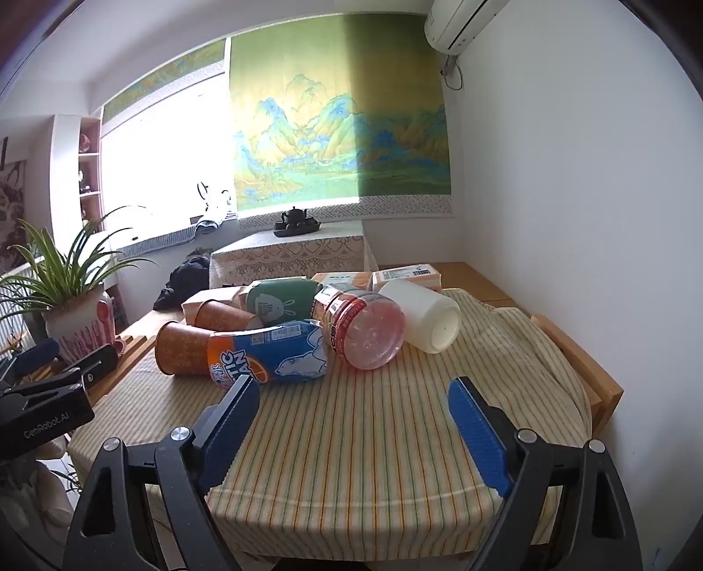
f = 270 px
Point (495, 310) is how far from the camera?

~46.3 centimeters

Can you measure point (414, 110) to the red bottle @ (367, 330)?

~178.2 centimeters

How far does the camera sit from point (487, 428)?

~7.0 centimeters

Looking at this photo, what's the depth of the red bottle @ (367, 330)?

~27.6 centimeters

Depth reading at point (474, 301)?

~44.4 centimeters

